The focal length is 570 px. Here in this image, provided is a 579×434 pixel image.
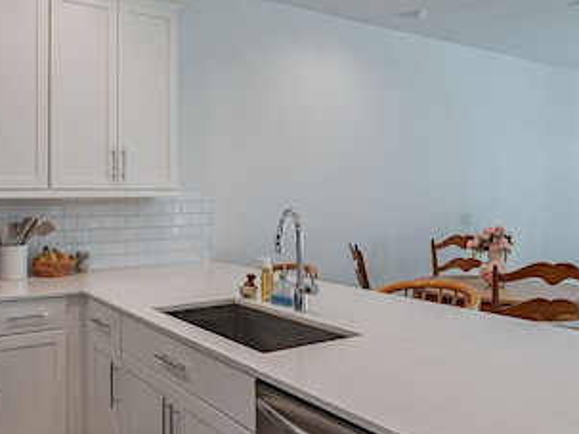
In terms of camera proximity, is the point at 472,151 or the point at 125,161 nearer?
the point at 125,161

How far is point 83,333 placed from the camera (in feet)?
8.74

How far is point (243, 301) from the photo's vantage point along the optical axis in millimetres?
2426

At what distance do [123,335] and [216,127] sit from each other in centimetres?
184

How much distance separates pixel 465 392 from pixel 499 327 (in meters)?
0.70

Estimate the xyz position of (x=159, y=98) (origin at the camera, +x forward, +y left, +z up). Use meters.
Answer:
(3.15, 0.75, 0.68)

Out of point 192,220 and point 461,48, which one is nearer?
point 192,220

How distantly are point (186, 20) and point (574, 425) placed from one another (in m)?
3.13

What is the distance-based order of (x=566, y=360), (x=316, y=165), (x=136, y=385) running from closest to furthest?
(x=566, y=360), (x=136, y=385), (x=316, y=165)

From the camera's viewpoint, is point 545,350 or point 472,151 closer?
point 545,350

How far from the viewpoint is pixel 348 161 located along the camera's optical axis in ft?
15.2

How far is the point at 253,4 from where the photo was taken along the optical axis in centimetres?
395

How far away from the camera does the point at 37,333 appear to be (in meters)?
2.53

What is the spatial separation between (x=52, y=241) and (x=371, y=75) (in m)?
2.95

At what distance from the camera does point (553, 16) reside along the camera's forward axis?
185 inches

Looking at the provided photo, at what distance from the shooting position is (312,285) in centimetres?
230

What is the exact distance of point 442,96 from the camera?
212 inches

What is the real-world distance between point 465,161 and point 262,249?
2492 mm

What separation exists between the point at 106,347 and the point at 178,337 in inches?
30.0

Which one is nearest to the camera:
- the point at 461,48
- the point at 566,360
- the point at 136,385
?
the point at 566,360

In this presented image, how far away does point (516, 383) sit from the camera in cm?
150

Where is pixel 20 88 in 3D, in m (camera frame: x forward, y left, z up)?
(2.63, 1.34, 0.64)

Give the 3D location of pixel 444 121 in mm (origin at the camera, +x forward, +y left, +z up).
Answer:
(5405, -1363, 885)
